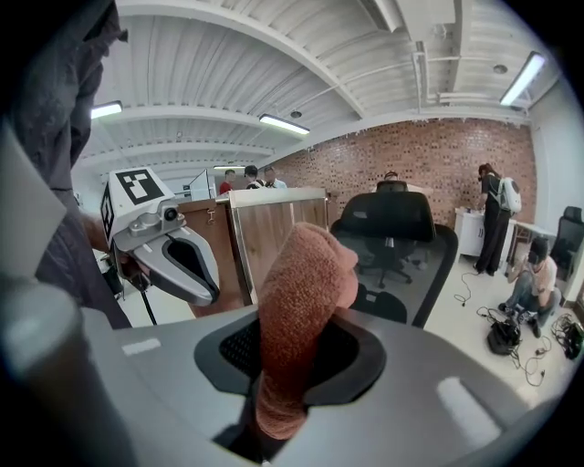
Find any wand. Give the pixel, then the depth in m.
Wand not found
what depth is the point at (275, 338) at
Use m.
0.07
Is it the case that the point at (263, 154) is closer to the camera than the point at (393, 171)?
Nope
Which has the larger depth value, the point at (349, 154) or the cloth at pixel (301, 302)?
point at (349, 154)
